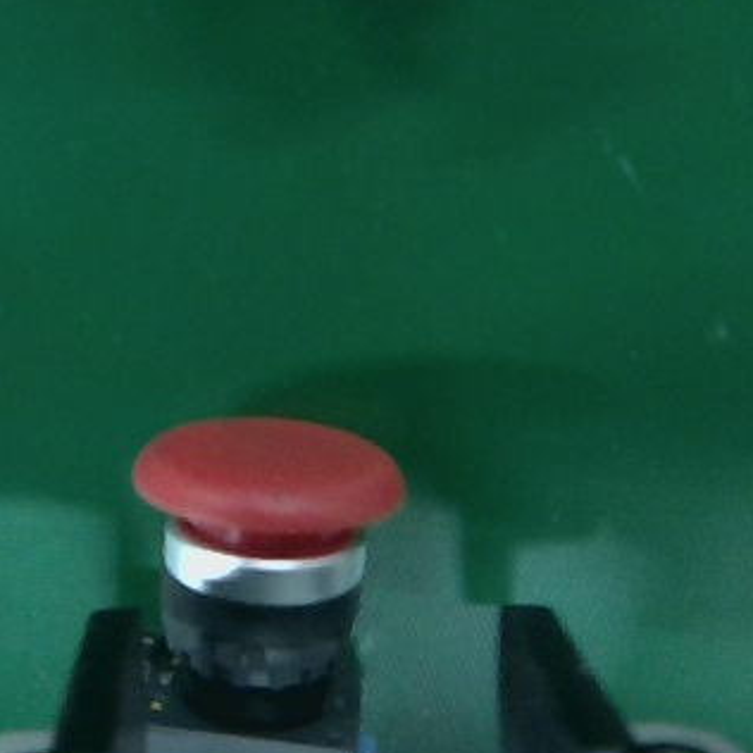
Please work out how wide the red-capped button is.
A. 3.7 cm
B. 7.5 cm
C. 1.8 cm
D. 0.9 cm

A

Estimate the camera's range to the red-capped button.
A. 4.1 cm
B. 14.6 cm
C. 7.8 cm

B

